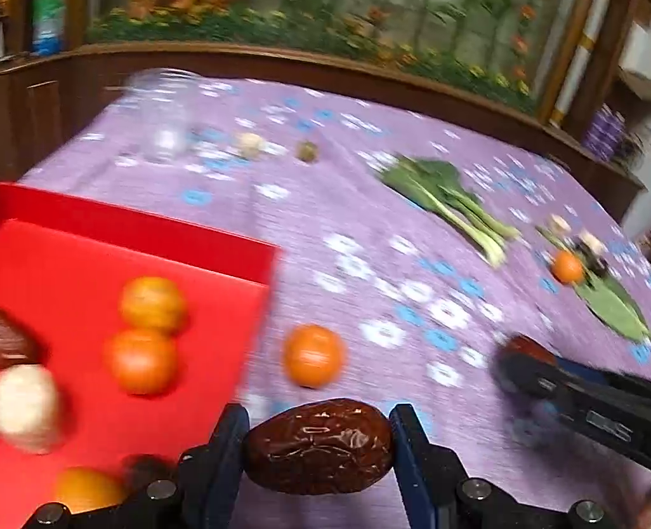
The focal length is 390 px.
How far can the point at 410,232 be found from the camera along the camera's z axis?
13.91 inches

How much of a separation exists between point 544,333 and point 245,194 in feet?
0.931

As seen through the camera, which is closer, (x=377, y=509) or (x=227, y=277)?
(x=377, y=509)

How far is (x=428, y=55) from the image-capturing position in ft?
4.125

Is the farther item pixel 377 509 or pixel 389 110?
pixel 389 110

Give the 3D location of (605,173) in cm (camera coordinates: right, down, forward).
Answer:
(116.7, -42.0, 130.0)

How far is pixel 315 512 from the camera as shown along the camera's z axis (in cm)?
14.9

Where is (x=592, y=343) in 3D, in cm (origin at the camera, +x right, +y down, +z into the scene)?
(24.8, 6.5, 29.4)

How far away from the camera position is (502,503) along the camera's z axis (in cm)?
6.3

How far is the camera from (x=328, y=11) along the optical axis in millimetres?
1149

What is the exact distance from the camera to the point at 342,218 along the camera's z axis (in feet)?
1.138

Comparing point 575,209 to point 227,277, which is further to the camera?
point 575,209

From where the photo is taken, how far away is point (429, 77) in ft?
4.202

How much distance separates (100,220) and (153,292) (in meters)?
0.093

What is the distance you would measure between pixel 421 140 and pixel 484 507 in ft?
1.951

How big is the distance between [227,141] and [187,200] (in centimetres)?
14.6

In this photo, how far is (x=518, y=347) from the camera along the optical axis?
22.3 centimetres

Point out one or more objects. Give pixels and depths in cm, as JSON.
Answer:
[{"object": "red tray", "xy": [143, 243], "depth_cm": 24.5}, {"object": "loose orange", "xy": [313, 354], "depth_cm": 19.4}, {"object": "wrinkled brown date", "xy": [319, 448], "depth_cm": 9.6}]
